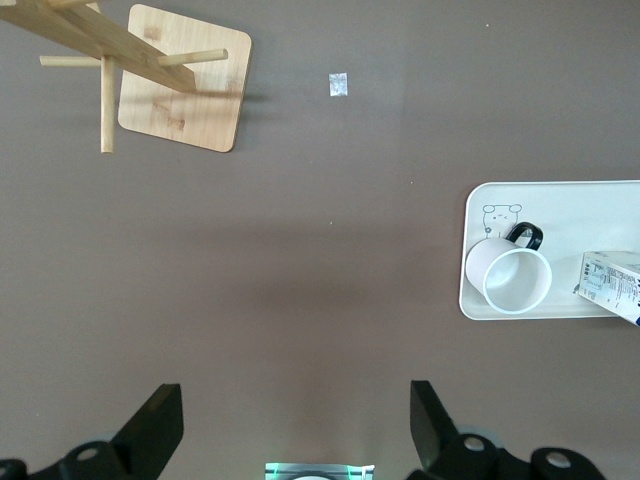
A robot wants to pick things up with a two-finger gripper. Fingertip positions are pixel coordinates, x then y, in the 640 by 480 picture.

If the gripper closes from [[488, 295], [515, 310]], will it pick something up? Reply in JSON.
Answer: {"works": false, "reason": "finger_hits_object"}

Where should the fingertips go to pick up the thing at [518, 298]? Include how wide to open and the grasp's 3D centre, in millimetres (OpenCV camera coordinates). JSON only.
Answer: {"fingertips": [[514, 258], [543, 219]], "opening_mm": 65, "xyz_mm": [286, -7, 534]}

